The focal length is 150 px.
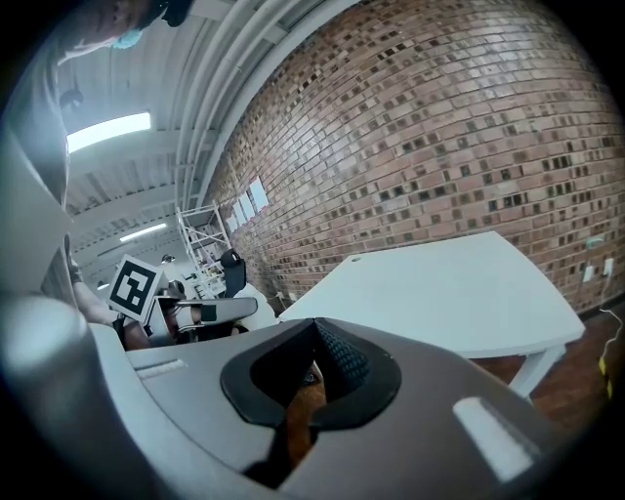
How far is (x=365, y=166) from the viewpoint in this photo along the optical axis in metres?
0.70

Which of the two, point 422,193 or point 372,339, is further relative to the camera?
point 422,193

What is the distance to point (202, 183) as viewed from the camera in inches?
93.75

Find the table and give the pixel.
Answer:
[459,293]

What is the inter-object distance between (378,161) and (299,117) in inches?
25.18

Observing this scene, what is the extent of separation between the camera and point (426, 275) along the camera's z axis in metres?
0.41

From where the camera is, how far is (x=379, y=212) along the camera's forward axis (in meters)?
0.75

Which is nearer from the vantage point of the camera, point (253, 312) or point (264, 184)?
point (253, 312)

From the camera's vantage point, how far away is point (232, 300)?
17.5 centimetres

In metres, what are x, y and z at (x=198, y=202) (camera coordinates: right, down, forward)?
(-2.798, -1.054, 2.928)

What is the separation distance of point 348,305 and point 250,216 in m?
1.48

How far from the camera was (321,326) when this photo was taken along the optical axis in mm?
94

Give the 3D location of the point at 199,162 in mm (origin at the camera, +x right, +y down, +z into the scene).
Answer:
(-1997, -1452, 1959)

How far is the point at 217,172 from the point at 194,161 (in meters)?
0.41

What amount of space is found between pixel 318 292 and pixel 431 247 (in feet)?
1.80

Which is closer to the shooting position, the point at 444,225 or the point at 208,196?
the point at 444,225

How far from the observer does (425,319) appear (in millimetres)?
265

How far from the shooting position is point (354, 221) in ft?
2.81
